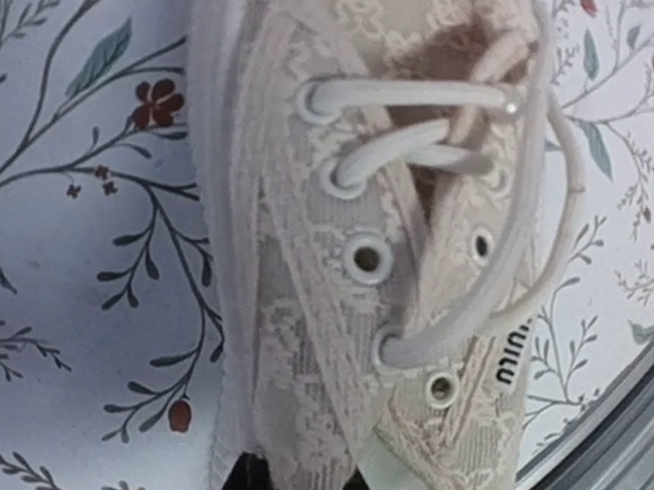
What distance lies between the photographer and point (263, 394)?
80mm

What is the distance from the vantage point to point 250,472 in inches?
3.22

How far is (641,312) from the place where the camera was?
0.20 m

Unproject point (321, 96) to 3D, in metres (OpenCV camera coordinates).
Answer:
(-0.001, -0.027, 0.087)

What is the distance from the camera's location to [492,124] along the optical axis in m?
0.10

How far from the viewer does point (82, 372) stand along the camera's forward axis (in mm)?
123

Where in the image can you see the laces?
[411, 157]

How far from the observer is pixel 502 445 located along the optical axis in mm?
99

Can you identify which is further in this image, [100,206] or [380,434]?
[100,206]

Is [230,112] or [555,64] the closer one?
[230,112]

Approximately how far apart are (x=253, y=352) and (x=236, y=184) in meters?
0.03

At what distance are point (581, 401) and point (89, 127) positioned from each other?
0.21 metres

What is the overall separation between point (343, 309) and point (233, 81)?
47mm

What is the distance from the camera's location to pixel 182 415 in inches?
5.23

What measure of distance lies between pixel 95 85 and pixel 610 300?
0.699 feet

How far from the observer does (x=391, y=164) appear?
0.09 m

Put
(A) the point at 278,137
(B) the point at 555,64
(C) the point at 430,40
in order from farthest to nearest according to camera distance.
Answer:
(B) the point at 555,64, (C) the point at 430,40, (A) the point at 278,137

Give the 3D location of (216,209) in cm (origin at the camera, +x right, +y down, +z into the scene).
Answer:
(-2.1, -0.7, 9.0)
